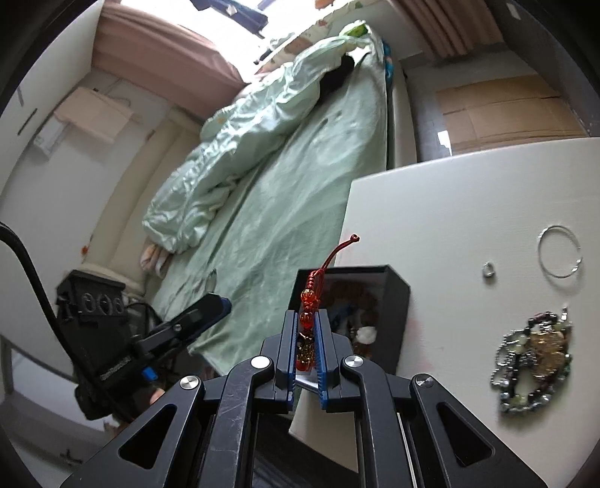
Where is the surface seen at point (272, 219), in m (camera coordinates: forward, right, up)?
(0.463, -0.061, 0.079)

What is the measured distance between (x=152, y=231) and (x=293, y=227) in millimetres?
1173

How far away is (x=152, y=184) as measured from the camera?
1772 millimetres

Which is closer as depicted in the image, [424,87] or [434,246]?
[434,246]

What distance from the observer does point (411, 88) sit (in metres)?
0.991

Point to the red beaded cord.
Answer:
(308, 296)

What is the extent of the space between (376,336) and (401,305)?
0.052 metres

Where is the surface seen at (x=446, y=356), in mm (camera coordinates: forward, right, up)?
(158, 123, -84)

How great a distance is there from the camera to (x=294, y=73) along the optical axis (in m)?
0.612

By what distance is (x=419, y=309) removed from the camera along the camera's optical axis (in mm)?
195

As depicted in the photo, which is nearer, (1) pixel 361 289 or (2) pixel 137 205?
(1) pixel 361 289

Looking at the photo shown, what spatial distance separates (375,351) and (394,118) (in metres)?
0.719

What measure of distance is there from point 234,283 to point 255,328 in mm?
138

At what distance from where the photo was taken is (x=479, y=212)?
180 mm

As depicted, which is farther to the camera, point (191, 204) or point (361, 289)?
point (191, 204)

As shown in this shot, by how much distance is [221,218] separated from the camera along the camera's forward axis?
29.35 inches

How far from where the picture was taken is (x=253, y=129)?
635 mm

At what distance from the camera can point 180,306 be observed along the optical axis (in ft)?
2.335
